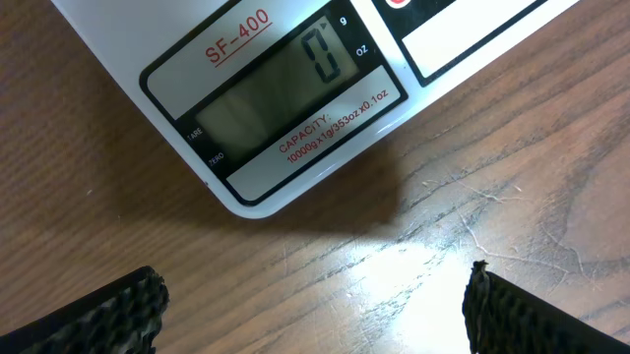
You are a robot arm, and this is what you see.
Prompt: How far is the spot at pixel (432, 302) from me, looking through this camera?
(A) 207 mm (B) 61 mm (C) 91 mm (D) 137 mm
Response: (D) 137 mm

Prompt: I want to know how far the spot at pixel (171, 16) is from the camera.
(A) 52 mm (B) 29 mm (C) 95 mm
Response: (C) 95 mm

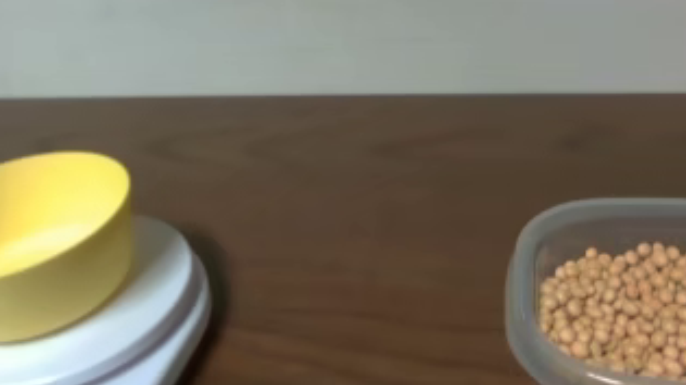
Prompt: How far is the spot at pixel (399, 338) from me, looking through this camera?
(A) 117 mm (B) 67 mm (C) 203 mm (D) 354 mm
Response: (D) 354 mm

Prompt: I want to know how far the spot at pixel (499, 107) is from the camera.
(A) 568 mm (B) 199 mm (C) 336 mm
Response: (A) 568 mm

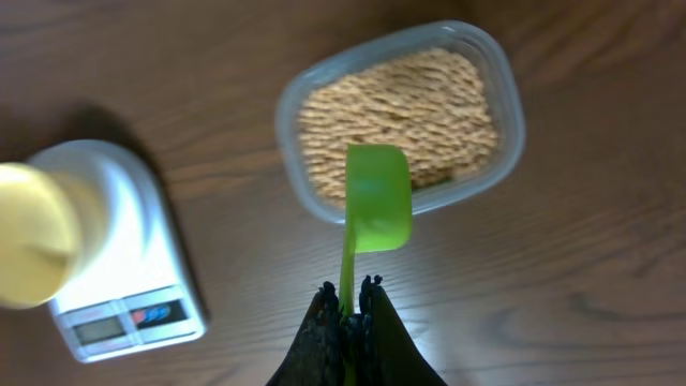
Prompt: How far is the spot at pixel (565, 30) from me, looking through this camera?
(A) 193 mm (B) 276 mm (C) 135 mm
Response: (B) 276 mm

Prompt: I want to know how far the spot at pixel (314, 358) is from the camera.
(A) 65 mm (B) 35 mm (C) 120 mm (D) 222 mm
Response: (A) 65 mm

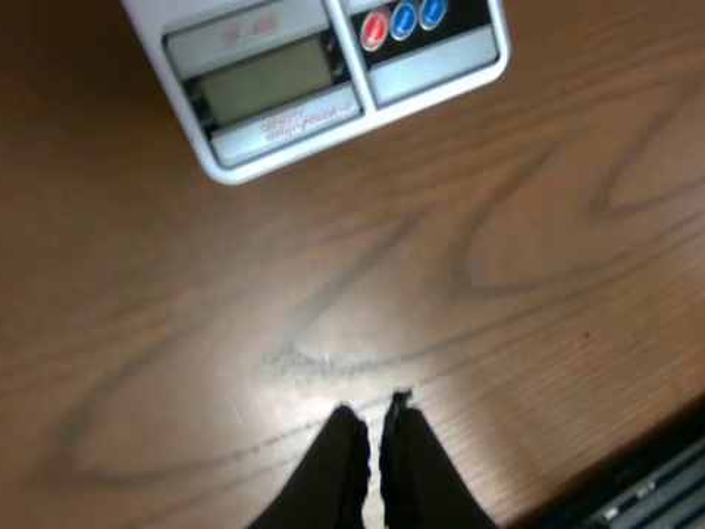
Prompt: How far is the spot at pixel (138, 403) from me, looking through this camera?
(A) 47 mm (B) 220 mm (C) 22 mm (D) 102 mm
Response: (B) 220 mm

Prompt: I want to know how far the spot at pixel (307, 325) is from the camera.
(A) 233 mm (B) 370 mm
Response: (A) 233 mm

